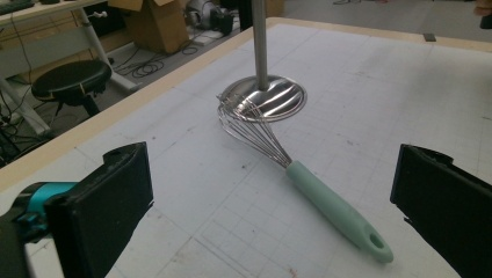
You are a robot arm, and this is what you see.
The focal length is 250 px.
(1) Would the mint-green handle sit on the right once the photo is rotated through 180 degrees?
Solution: no
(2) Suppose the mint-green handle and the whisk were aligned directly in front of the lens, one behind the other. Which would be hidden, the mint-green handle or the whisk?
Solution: the whisk
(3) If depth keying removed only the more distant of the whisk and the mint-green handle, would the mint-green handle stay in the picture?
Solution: yes
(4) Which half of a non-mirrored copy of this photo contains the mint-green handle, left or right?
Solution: right
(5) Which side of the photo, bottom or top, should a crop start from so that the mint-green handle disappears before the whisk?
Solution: bottom
